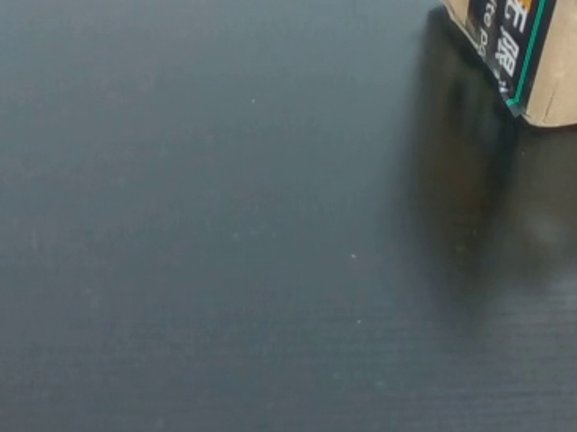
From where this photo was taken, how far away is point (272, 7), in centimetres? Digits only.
44.7

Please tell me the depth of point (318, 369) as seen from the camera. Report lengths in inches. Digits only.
11.4

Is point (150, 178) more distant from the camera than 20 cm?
yes

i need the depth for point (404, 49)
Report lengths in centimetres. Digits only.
42.2

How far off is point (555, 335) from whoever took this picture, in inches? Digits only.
11.8

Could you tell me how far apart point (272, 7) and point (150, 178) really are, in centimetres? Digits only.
13.3

